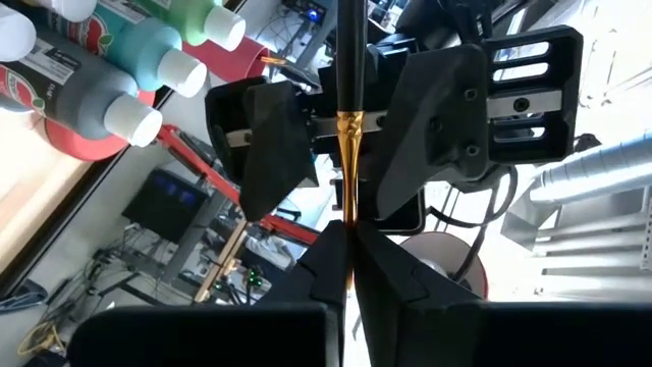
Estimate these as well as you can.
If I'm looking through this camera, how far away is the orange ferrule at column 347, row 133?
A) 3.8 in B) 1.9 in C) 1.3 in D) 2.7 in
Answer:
A) 3.8 in
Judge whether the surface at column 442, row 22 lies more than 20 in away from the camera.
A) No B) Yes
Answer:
A) No
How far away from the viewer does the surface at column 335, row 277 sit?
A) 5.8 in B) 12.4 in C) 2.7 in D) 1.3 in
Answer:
C) 2.7 in
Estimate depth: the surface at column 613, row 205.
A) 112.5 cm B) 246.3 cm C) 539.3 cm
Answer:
B) 246.3 cm
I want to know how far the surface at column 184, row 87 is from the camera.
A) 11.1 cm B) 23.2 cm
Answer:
B) 23.2 cm
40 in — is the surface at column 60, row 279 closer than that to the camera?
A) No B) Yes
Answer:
A) No
